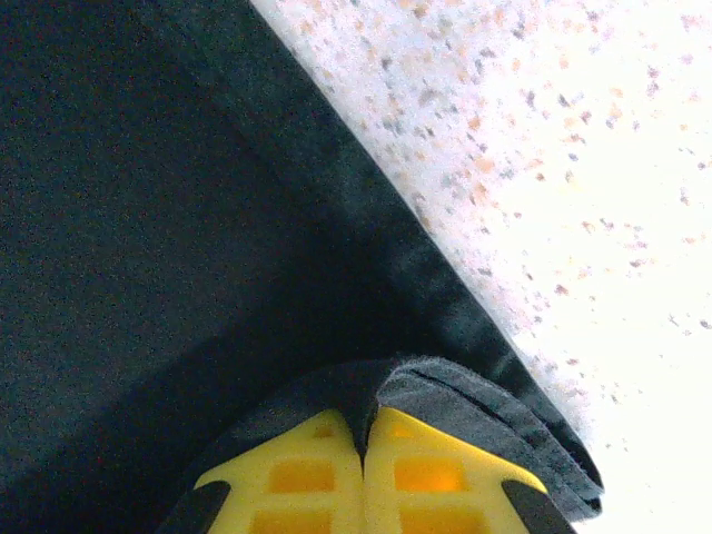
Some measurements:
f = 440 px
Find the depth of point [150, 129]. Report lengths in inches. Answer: Roughly 4.5 inches.
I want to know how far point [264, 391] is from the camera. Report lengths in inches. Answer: Roughly 5.6 inches.
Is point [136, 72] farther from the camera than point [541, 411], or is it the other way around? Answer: Point [541, 411].
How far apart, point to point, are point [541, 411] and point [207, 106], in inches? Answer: Roughly 5.1 inches.
